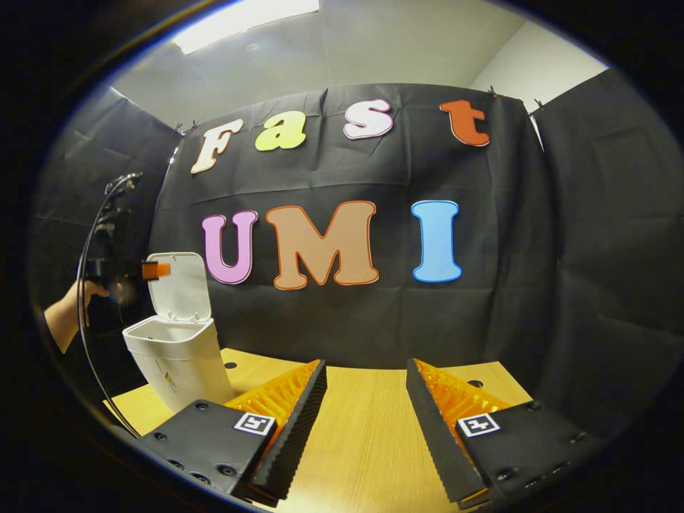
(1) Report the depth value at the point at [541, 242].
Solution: approx. 0.585 meters
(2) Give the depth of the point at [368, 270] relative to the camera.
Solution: approx. 0.727 meters
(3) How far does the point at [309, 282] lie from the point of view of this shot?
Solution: approx. 0.770 meters
